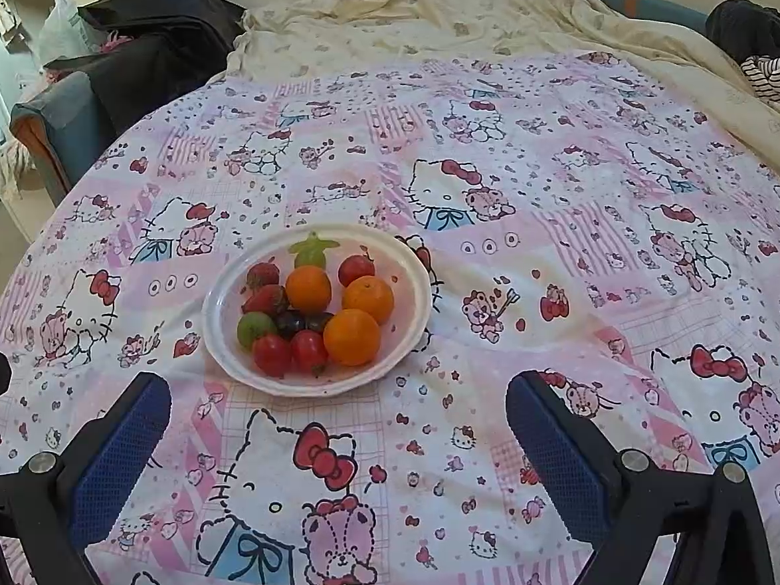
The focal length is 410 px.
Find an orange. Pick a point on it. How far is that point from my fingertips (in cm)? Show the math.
Where the fingertips would meet: at (341, 372), depth ≈ 12.9 cm
Orange: at (352, 334), depth ≈ 30.4 cm
Ahead = object depth - fingertip depth = 30.4 - 12.9 = 17.5 cm
Right of the fingertips ≈ 1.0 cm
Down from the fingertips ≈ 2.0 cm
Straight-line distance = √(ahead² + right² + down²) = √(17.5² + 1.0² + 2.0²) = 17.6 cm
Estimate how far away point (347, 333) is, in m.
0.305
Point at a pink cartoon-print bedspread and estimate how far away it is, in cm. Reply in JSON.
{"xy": [599, 240], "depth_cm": 33.8}
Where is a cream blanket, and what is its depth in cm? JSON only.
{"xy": [488, 4], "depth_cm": 114.4}
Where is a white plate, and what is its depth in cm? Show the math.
Pixel: (400, 268)
Edge pixels: (202, 310), (430, 310)
Apparent size = 430 - 202 = 228 px
Actual size ≈ 19.7 cm
Distance = focal length × actual size / apparent size = 410 × 19.7 / 228 = 35.4 cm
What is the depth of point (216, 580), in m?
0.179
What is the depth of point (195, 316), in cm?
37.1
